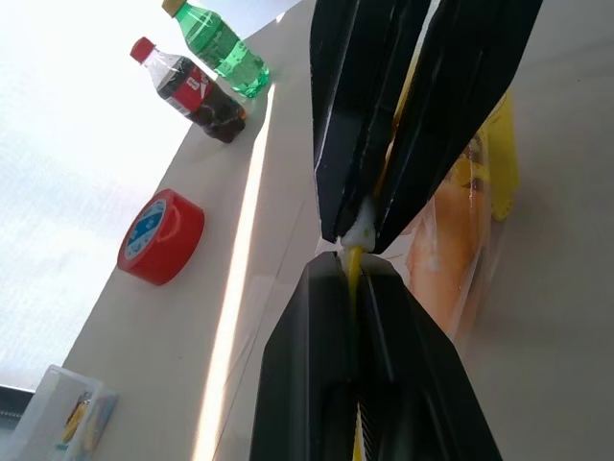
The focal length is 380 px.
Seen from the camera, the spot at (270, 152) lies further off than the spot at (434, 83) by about 0.389 m.
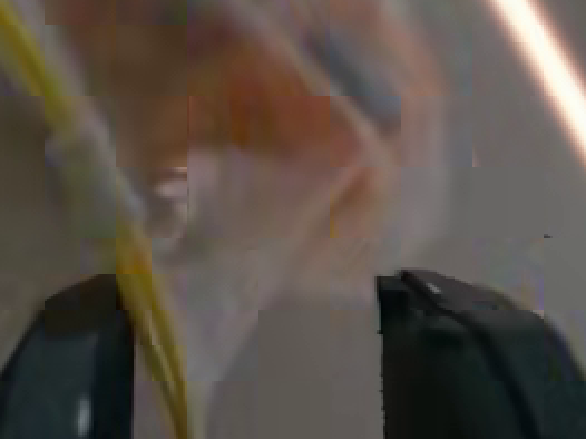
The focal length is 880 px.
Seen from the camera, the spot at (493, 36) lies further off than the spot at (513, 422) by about 0.267 m.
